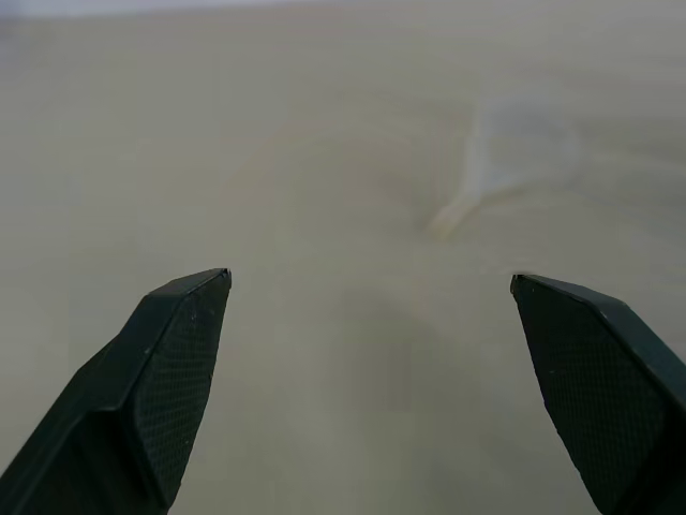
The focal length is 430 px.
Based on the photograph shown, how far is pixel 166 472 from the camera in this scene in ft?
0.217

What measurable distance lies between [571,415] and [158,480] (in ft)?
0.231

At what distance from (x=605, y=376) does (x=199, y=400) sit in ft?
0.237

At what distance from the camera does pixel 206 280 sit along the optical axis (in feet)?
0.282

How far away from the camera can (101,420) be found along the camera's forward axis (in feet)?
0.182

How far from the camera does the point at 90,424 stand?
55 mm

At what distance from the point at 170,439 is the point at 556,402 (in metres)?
0.070

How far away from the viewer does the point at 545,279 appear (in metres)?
0.090

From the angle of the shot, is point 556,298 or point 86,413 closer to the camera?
point 86,413

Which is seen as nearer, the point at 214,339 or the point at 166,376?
the point at 166,376

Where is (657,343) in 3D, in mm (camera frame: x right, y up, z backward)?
(48, -13, -64)

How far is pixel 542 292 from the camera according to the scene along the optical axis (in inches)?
3.40

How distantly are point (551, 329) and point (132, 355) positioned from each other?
2.96 inches

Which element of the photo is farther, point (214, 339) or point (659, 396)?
point (214, 339)

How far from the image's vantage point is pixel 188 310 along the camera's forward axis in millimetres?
73

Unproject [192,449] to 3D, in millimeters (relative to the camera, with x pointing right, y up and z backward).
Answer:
(-28, -35, -77)

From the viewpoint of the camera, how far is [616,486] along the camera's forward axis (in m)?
0.064
